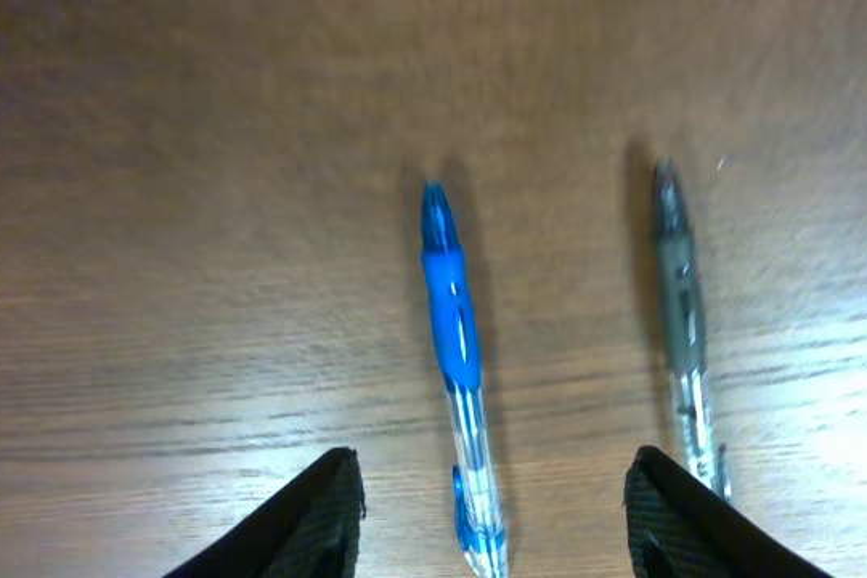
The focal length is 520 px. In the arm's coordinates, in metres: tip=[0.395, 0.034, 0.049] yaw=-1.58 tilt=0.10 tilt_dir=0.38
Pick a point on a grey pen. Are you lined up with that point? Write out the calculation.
Grey pen: at (684, 328)
Spot straight below the gripper: (509, 334)
Error right in the picture: about 0.047 m
Error up in the picture: about 0.006 m
Picture right, in the arm's axes = (cos(yaw), sin(yaw)) = (cos(-1.58), sin(-1.58)) = (-0.009, -1.000)
Picture up, in the arm's axes = (-sin(yaw), cos(yaw)) = (1.000, -0.009)
Move = error right * picture right + error up * picture up = 0.047 * (-0.009, -1.000) + 0.006 * (1.000, -0.009) = (0.006, -0.047) m
Goal = tip + move = (0.395, 0.034) + (0.006, -0.047) = (0.401, -0.013) m
Length of the move = sqrt(0.006^2 + (-0.047)^2) = 0.047 m
Lined up (within 0.02 m)? 0.047 >= 0.02, so no
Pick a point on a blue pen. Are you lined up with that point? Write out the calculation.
Blue pen: at (456, 370)
Spot straight below the gripper: (509, 334)
Error right in the picture: about -0.014 m
Error up in the picture: about -0.006 m
Picture right, in the arm's axes = (cos(yaw), sin(yaw)) = (cos(-1.58), sin(-1.58)) = (-0.009, -1.000)
Picture up, in the arm's axes = (-sin(yaw), cos(yaw)) = (1.000, -0.009)
Move = error right * picture right + error up * picture up = -0.014 * (-0.009, -1.000) + (-0.006) * (1.000, -0.009) = (-0.006, 0.014) m
Goal = tip + move = (0.395, 0.034) + (-0.006, 0.014) = (0.389, 0.048) m
Length of the move = sqrt((-0.006)^2 + 0.014^2) = 0.015 m
Lined up (within 0.02 m)? 0.015 < 0.02, so yes
